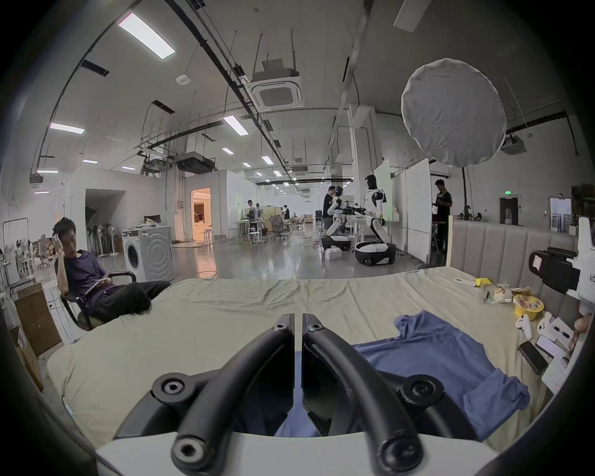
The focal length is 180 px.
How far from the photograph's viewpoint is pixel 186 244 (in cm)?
566.2

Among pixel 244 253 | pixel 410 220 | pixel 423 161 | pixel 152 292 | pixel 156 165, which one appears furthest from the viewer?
pixel 156 165

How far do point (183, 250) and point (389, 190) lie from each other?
6077 millimetres

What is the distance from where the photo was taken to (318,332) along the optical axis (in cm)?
8.3

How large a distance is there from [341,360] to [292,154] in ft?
28.584

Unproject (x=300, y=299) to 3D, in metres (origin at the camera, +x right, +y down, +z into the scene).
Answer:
(0.013, 0.283, 0.796)

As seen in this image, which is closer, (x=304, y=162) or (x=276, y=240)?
(x=276, y=240)

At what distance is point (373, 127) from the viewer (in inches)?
205.49

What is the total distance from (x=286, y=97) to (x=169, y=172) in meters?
5.977

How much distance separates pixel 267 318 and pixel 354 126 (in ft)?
17.360

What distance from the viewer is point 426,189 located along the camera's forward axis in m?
2.281

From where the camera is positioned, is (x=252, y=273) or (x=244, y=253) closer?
(x=252, y=273)

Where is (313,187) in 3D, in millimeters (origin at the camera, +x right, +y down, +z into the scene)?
(675, -2144, 7198)

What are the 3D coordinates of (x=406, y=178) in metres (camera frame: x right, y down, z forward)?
(2.199, -1.214, 3.006)

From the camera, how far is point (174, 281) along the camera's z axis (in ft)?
7.191

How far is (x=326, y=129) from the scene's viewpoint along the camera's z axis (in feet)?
20.304

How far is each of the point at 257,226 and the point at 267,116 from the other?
14.162 feet

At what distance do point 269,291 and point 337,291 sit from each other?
0.347 meters

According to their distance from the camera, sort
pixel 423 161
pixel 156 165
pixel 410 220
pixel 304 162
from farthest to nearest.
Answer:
pixel 304 162
pixel 156 165
pixel 410 220
pixel 423 161

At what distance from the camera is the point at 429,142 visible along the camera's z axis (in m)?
0.938

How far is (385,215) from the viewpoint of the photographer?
3568 millimetres

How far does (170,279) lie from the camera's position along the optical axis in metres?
2.157

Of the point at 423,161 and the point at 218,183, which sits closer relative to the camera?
the point at 423,161
